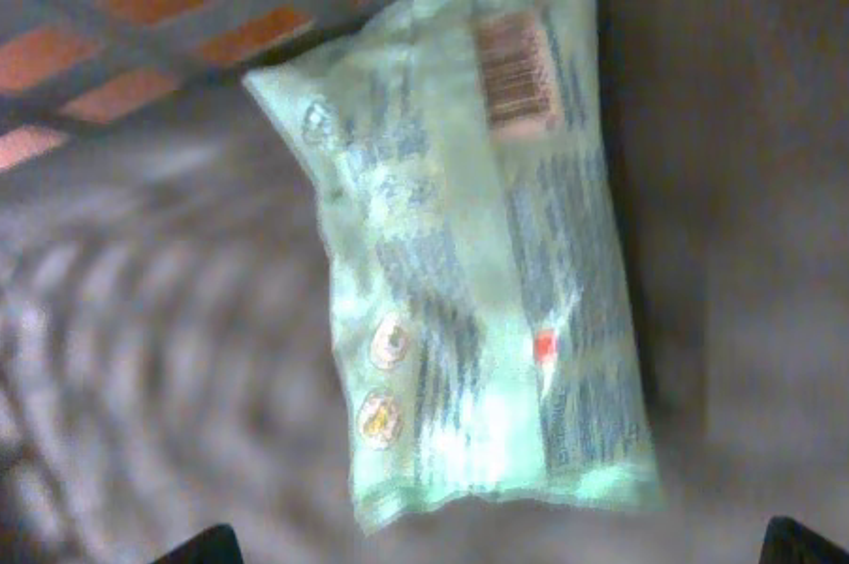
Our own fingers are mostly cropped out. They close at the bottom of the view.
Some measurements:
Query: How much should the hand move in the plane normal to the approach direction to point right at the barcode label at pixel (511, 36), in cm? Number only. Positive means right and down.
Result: 0.2, -7.3
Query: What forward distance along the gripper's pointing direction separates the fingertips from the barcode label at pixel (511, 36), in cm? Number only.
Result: 7.4
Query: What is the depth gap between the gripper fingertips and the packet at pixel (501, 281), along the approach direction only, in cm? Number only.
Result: 5.6
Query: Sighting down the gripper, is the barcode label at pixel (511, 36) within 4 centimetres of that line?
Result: no
